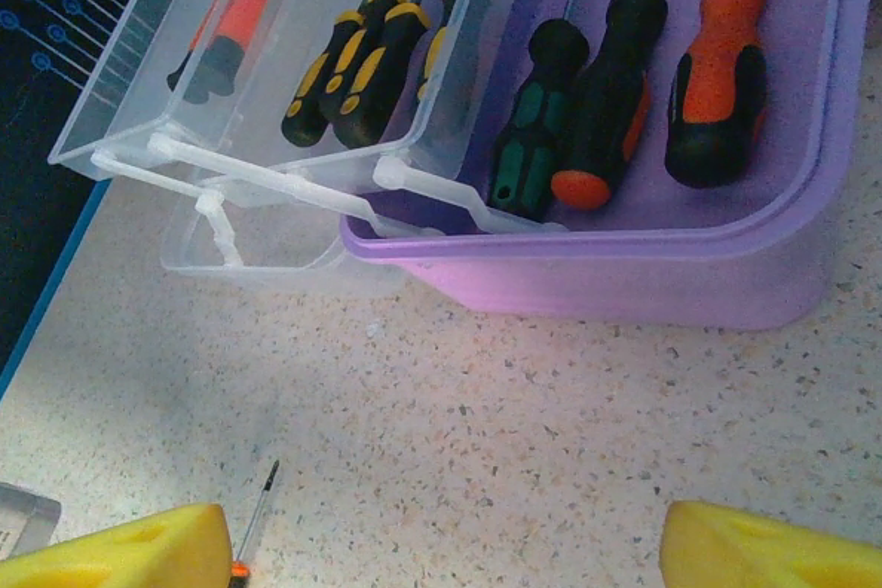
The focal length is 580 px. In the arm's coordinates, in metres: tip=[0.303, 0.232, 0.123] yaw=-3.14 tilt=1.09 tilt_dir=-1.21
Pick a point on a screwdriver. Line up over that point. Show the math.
Screwdriver: pixel (719, 89)
Going straight down, the gripper lands at: (655, 585)
Error right in the picture ≈ 0.058 m
Error up in the picture ≈ 0.142 m
Picture right, in the arm's axes = (cos(yaw), sin(yaw)) = (cos(-3.14), sin(-3.14)) = (-1.000, -0.002)
Picture up, in the arm's axes = (-sin(yaw), cos(yaw)) = (0.002, -1.000)
Move = error right × picture right + error up × picture up = 0.058 × (-1.000, -0.002) + 0.142 × (0.002, -1.000) = (-0.058, -0.142) m
Target = tip + move = (0.303, 0.232) + (-0.058, -0.142) = (0.245, 0.090) m
Distance to move = √((-0.058)² + (-0.142)²) = 0.153 m
Already lined up (within 0.02 m)? 0.153 ≥ 0.02, so no
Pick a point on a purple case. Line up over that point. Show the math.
Purple case: pixel (735, 256)
Going straight down, the gripper lands at: (655, 585)
Error right in the picture ≈ 0.050 m
Error up in the picture ≈ 0.058 m
Picture right, in the arm's axes = (cos(yaw), sin(yaw)) = (cos(-3.14), sin(-3.14)) = (-1.000, -0.002)
Picture up, in the arm's axes = (-sin(yaw), cos(yaw)) = (0.002, -1.000)
Move = error right × picture right + error up × picture up = 0.050 × (-1.000, -0.002) + 0.058 × (0.002, -1.000) = (-0.050, -0.058) m
Target = tip + move = (0.303, 0.232) + (-0.050, -0.058) = (0.253, 0.174) m
Distance to move = √((-0.050)² + (-0.058)²) = 0.077 m
Already lined up (within 0.02 m)? 0.077 ≥ 0.02, so no
